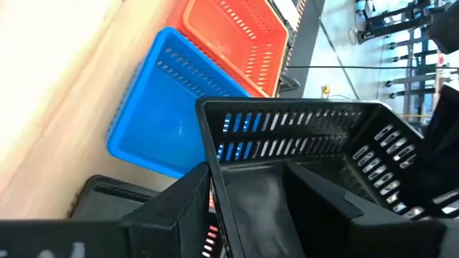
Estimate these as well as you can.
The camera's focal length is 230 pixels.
Determine if the black basket at [349, 140] is positioned left of the end effector.
No.

How far forward of the tool tip is the blue basket at [155, 140], along the tool axis? Round it.
~0.13 meters.

Is the target, the blue basket at [155, 140], left or right of where the fingers are?
Left.

What's the z-distance of the black basket at [349, 140] from the camera? Round it.
~0.21 meters.

